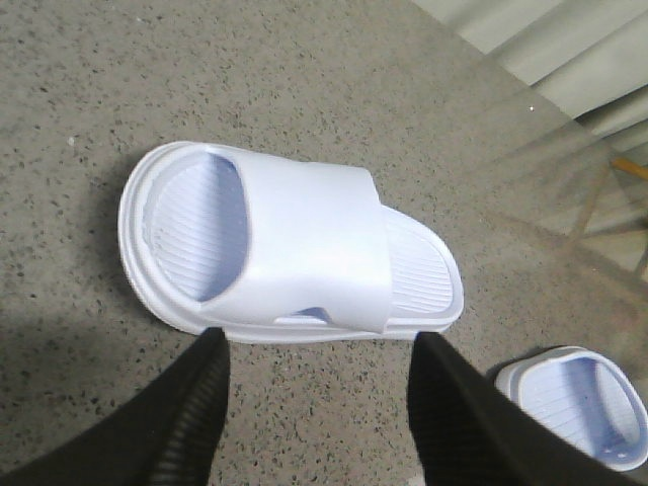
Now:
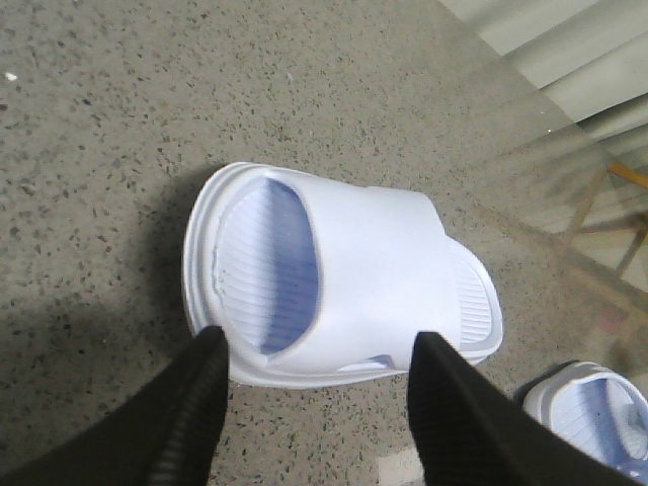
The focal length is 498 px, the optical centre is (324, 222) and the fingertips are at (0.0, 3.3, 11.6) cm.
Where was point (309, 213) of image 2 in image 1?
[243, 182]
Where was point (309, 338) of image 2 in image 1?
[237, 287]
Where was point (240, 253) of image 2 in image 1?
[183, 218]
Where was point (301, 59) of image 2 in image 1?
[259, 55]
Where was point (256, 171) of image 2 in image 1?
[197, 146]
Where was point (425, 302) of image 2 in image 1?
[358, 262]
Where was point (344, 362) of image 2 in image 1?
[278, 313]
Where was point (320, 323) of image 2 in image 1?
[248, 274]
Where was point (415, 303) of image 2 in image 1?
[346, 262]
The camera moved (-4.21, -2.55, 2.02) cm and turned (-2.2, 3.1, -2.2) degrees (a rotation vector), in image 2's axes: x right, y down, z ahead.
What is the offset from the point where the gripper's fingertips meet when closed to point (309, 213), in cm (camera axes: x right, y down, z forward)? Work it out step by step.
Match in image 1: (243, 182)
Lens distortion: small
Without the rotation = (243, 182) rotated by (2.2, -3.1, 2.2) degrees = (217, 159)
Parallax in x = 217 − 309 = -92 px
Pixels from centre = 217 − 324 = -107 px
Depth = (focal length × move right − pixels from centre × move ahead) ÷ parallax = (498 × (-4.21) − (-107) × 2.02) ÷ (-92) = (-2096.58 − (-216.14)) ÷ (-92) = -1880.44 ÷ (-92) = 20.4 cm
Right of the camera = (x − centre x) × depth ÷ focal length = (309 − 324) × 20.4 ÷ 498 = -0.6 cm
Down from the camera = (y − centre y) × depth ÷ focal length = (213 − 222) × 20.4 ÷ 498 = -0.4 cm
Offset = (right, down, depth) − fingertips = (-0.6, -0.4, 20.4) − (0.0, 3.3, 11.6) = (-0.6, -3.7, 8.8) cm
Between the fingers? no
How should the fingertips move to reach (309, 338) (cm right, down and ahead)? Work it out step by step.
Match in image 1: (237, 287)
Lens distortion: small
Without the rotation = (237, 287) rotated by (2.2, -3.1, 2.2) degrees = (207, 264)
Parallax in x = 207 − 309 = -102 px
Pixels from centre = 207 − 324 = -117 px
Depth = (focal length × move right − pixels from centre × move ahead) ÷ parallax = (498 × (-4.21) − (-117) × 2.02) ÷ (-102) = (-2096.58 − (-236.34)) ÷ (-102) = -1860.24 ÷ (-102) = 18.2 cm
Right of the camera = (x − centre x) × depth ÷ focal length = (309 − 324) × 18.2 ÷ 498 = -0.5 cm
Down from the camera = (y − centre y) × depth ÷ focal length = (338 − 222) × 18.2 ÷ 498 = 4.2 cm
Offset = (right, down, depth) − fingertips = (-0.5, 4.2, 18.2) − (0.0, 3.3, 11.6) = (-0.5, 0.9, 6.6) cm
Between the fingers? no
